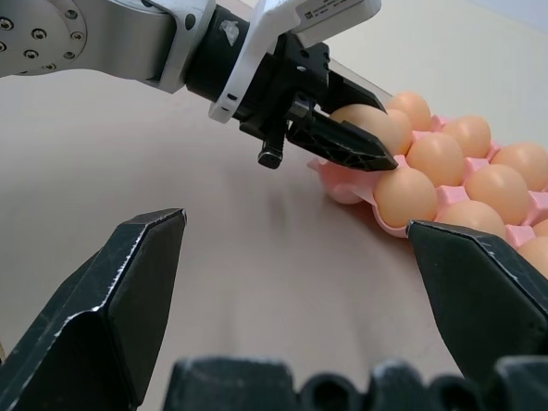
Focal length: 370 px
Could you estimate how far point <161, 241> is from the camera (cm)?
8.0 centimeters

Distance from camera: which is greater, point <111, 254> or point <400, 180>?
Point <400, 180>

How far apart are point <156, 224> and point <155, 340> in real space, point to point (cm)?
2.4 centimeters

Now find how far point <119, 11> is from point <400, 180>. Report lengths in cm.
18.5 centimeters

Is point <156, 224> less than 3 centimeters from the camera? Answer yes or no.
No

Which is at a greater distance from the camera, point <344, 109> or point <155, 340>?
Point <344, 109>

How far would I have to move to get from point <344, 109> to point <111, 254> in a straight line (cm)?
20.6 centimeters

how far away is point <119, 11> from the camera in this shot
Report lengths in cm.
16.6 centimeters

